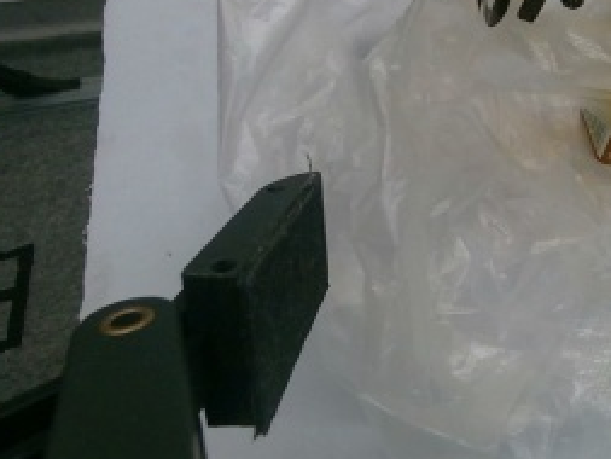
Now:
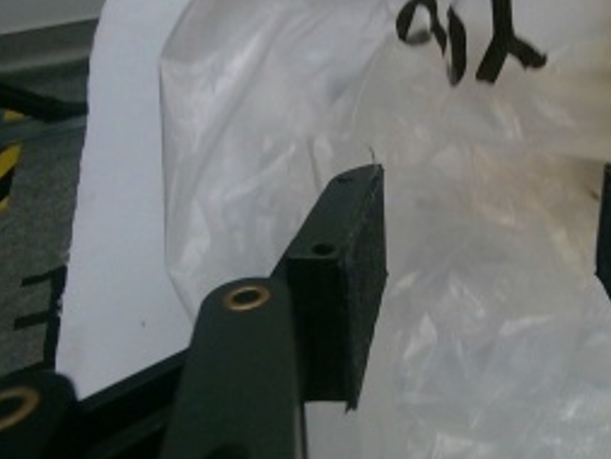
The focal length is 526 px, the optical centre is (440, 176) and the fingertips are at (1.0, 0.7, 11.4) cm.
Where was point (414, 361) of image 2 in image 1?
[449, 277]
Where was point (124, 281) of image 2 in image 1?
[147, 215]
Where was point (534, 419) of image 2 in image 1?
[556, 334]
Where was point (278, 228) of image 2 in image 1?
[318, 157]
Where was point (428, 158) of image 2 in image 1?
[454, 105]
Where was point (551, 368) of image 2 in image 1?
[572, 292]
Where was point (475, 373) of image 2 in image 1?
[507, 289]
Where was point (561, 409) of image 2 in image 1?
[580, 328]
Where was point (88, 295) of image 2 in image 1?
[112, 227]
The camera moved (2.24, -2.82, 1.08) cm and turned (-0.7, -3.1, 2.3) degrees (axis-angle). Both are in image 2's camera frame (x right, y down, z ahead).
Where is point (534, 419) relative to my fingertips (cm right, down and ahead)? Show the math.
Same point in image 1: (556, 334)
Lens distortion: small
Corrected for the turn = (556, 334) rotated by (0.7, 3.1, -2.3) degrees = (592, 324)
Disparity in y = 324 - 419 = -95 px
Pixels from centre = 324 - 176 = 148 px
Depth = (focal length * move down - pixels from centre * move ahead) / disparity = (526 * (-2.82) - 148 * 1.08) / (-95) = (-1483.32 - 159.84) / (-95) = -1643.16 / (-95) = 17.3 cm
Right of the camera = (x - centre x) * depth / focal length = (534 - 440) * 17.3 / 526 = 3.1 cm
Down from the camera = (y - centre y) * depth / focal length = (419 - 176) * 17.3 / 526 = 8.0 cm
Offset = (right, down, depth) - fingertips = (3.1, 8.0, 17.3) - (1.0, 0.7, 11.4) = (2.1, 7.3, 5.9) cm
Between the fingers? no
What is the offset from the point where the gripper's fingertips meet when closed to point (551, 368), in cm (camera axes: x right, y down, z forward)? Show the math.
Same point in image 1: (572, 292)
Lens distortion: small
Corrected for the turn = (572, 292) rotated by (0.7, 3.1, -2.3) degrees = (607, 281)
Disparity in y = 281 - 368 = -87 px
Pixels from centre = 281 - 176 = 105 px
Depth = (focal length * move down - pixels from centre * move ahead) / disparity = (526 * (-2.82) - 105 * 1.08) / (-87) = (-1483.32 - 113.4) / (-87) = -1596.72 / (-87) = 18.4 cm
Right of the camera = (x - centre x) * depth / focal length = (551 - 440) * 18.4 / 526 = 3.9 cm
Down from the camera = (y - centre y) * depth / focal length = (368 - 176) * 18.4 / 526 = 6.7 cm
Offset = (right, down, depth) - fingertips = (3.9, 6.7, 18.4) - (1.0, 0.7, 11.4) = (2.9, 6.0, 7.0) cm
Between the fingers? no
